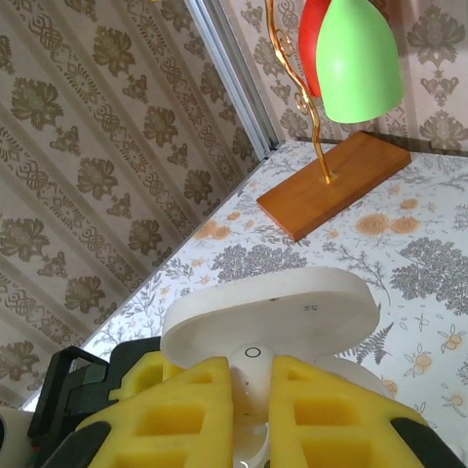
If I'm looking through this camera, how far away is the white earbud at (x=252, y=356)? Roughly is fine.
4 inches
